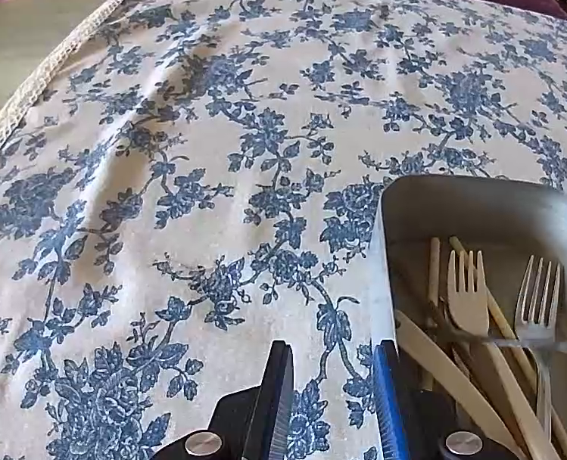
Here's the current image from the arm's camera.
the surface at (32, 390) or the surface at (200, 4) farther away:
the surface at (200, 4)
distance from camera to the surface at (85, 126):
35.3 centimetres
d(the surface at (521, 245), the surface at (334, 293)):
12.0 centimetres
